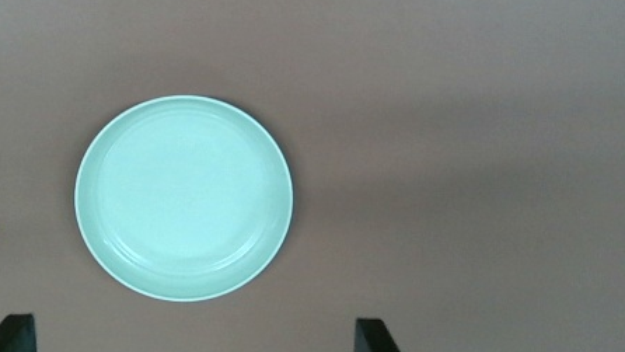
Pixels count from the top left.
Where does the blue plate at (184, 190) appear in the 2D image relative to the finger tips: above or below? Above
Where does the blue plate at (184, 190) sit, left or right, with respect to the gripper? Left
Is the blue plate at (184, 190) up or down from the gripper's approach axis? Down
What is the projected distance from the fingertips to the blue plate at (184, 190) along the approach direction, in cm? 35.1 centimetres
